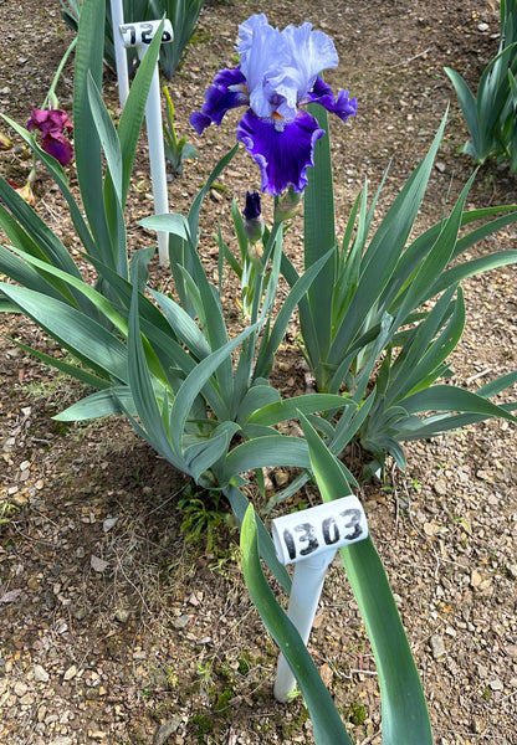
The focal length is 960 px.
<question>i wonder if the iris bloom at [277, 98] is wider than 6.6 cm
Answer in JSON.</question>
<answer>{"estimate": true}</answer>
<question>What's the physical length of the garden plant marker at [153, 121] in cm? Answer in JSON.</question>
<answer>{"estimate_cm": 29.4}</answer>
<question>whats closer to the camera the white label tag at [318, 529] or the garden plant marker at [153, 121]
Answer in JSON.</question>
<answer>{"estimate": "white label tag"}</answer>
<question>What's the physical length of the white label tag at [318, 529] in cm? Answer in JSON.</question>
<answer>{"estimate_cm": 6.8}</answer>
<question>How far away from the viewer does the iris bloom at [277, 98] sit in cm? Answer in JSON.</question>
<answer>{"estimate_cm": 79.9}</answer>
